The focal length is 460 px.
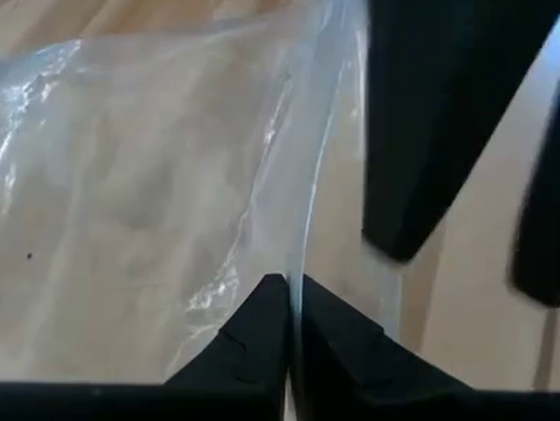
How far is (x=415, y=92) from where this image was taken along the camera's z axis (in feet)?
0.255

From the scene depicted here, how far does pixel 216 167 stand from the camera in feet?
0.840

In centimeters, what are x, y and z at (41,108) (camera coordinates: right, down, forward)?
(-15.3, -6.6, 27.8)

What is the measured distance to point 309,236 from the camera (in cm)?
23.7

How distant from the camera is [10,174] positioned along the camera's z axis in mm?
249

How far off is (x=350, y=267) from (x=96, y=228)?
132 millimetres

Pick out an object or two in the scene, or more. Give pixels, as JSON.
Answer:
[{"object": "clear plastic bag", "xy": [99, 199]}]

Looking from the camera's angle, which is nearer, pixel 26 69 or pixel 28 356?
pixel 28 356

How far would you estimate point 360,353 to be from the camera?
67 mm

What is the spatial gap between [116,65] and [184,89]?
0.054 m

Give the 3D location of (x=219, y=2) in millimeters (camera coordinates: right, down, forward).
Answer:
(-46, -154, 336)

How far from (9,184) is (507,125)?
0.946ft

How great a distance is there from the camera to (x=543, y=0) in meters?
0.068

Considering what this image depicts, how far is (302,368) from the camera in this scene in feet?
0.270

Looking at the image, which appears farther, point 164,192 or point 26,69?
point 26,69

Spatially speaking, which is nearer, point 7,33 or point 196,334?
point 196,334

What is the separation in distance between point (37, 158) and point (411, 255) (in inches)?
9.49

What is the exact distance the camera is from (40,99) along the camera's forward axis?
0.923 feet
